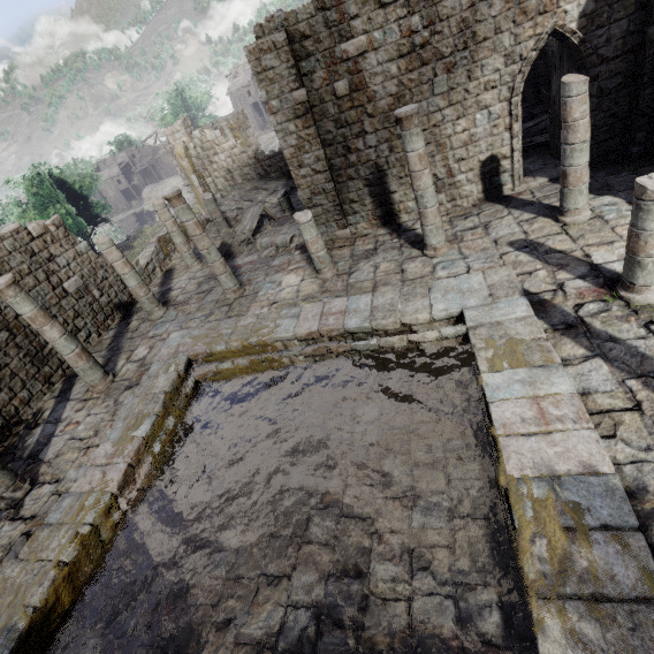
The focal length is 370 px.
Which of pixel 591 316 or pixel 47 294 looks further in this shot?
pixel 47 294

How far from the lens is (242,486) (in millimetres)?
7233

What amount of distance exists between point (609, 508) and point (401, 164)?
34.9 feet

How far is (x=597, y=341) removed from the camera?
258 inches

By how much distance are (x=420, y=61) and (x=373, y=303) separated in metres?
7.12

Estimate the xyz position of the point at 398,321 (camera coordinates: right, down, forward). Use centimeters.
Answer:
(165, -14, 852)

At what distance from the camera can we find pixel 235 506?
6.95m

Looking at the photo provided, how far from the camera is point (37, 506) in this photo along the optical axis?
27.9 feet

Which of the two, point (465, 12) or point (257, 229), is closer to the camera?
point (465, 12)

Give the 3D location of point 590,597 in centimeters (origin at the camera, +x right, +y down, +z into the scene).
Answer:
(268, 275, 393)

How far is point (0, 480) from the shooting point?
8433 mm

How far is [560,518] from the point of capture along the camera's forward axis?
4520 millimetres

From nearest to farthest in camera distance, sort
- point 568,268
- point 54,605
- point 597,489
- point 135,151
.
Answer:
point 597,489 → point 54,605 → point 568,268 → point 135,151

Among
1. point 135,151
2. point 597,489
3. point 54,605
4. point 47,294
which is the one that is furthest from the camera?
point 135,151

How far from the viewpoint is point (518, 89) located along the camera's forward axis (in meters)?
10.2

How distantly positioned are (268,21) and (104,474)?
12.3m

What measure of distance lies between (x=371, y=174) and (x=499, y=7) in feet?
17.2

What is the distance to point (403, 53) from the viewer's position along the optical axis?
10044 millimetres

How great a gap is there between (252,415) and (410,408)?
3.62 metres

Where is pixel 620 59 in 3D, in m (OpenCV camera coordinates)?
(7.70, -7.05, 9.47)

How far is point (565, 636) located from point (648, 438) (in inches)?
112

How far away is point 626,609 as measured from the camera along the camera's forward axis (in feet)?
12.5

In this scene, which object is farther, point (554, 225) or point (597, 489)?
point (554, 225)
